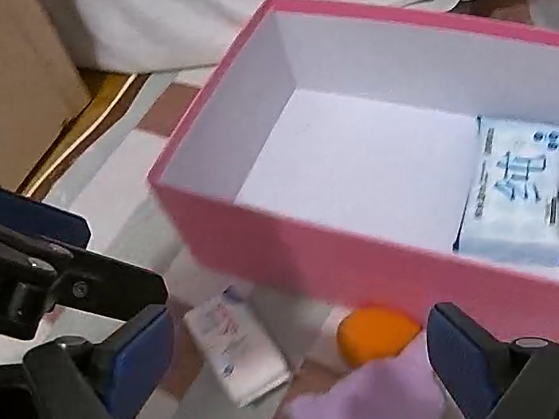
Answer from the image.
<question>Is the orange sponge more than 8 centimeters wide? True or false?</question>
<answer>false</answer>
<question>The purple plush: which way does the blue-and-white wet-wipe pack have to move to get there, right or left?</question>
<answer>left</answer>
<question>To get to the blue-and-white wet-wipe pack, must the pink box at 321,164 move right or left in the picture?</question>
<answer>right</answer>
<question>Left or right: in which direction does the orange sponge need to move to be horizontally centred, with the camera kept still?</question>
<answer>left</answer>
